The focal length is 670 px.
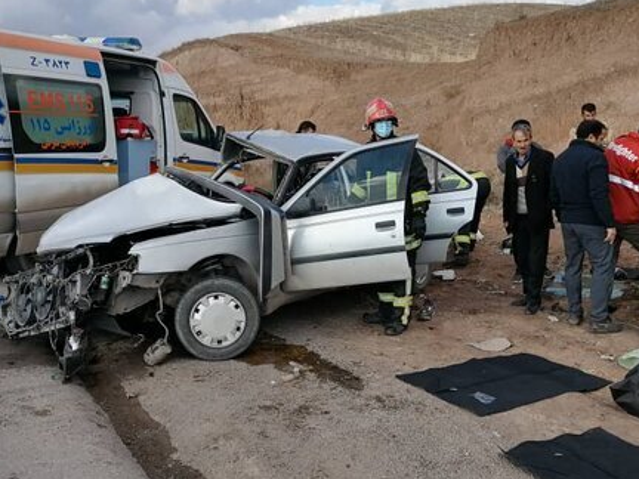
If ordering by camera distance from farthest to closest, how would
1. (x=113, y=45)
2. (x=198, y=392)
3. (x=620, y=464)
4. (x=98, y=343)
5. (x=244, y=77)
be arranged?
(x=244, y=77) → (x=113, y=45) → (x=98, y=343) → (x=198, y=392) → (x=620, y=464)

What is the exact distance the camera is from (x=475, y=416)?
4.09 m

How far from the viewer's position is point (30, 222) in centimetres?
686

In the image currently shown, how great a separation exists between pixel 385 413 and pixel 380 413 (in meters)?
0.03

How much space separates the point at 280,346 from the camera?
5.49 m

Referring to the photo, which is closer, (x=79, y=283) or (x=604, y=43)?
(x=79, y=283)

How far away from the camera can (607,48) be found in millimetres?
14117

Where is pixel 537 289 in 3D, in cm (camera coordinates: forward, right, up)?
(645, 211, -48)

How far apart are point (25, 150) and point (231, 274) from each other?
291 cm

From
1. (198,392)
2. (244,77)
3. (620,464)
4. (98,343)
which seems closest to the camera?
(620,464)

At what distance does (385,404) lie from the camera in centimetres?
427

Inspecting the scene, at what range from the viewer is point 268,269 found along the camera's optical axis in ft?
16.9

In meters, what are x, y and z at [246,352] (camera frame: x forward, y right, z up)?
(5.27, -0.57, -0.88)

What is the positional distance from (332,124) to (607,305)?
1527cm

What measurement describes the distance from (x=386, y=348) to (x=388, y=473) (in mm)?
2091

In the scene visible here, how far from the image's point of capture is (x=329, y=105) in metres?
21.3

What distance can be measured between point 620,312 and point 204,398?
4.20 metres

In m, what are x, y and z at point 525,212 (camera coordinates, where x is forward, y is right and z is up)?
(6.39, 1.98, 0.26)

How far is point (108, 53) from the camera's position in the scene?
7.96m

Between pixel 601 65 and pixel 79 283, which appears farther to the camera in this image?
pixel 601 65

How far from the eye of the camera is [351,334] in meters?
5.83

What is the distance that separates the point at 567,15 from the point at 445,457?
1417 centimetres

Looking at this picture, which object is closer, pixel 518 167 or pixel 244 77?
pixel 518 167
